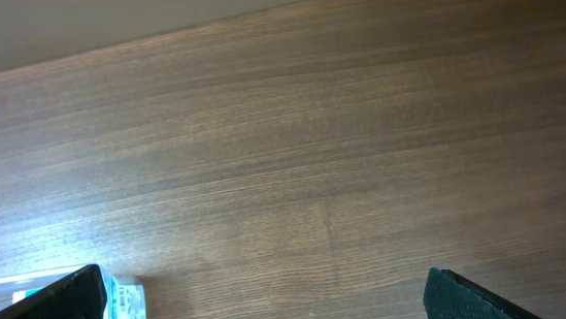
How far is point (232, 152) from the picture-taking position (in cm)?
40.8

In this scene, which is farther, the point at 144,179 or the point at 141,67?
the point at 141,67

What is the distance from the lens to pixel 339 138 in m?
0.407

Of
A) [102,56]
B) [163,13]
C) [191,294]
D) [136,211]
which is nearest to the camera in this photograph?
[191,294]

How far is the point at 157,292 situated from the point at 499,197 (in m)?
0.390

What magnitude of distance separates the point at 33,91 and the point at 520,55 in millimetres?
654

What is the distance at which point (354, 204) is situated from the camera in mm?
380

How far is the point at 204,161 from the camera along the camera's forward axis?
406mm

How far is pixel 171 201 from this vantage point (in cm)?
39.1

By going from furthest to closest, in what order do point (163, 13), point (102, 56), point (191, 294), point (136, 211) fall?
point (102, 56) > point (163, 13) > point (136, 211) > point (191, 294)

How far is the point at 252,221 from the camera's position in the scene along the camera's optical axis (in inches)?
14.90

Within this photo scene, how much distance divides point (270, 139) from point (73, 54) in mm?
315

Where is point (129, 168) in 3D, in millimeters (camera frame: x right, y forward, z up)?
(-190, 407, -11)

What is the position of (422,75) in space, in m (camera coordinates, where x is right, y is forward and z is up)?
(0.178, 0.431, 0.107)

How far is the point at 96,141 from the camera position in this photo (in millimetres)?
422

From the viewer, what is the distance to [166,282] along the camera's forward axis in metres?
0.360

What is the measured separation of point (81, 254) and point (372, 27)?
0.465 metres

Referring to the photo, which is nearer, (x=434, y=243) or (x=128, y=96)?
(x=434, y=243)

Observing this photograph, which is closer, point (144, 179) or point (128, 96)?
point (144, 179)

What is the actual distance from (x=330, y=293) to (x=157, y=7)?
0.405 m

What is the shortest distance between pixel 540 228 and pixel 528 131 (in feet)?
0.373

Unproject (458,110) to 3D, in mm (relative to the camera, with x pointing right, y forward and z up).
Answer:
(214, 413, 59)

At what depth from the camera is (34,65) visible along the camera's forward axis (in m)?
0.467
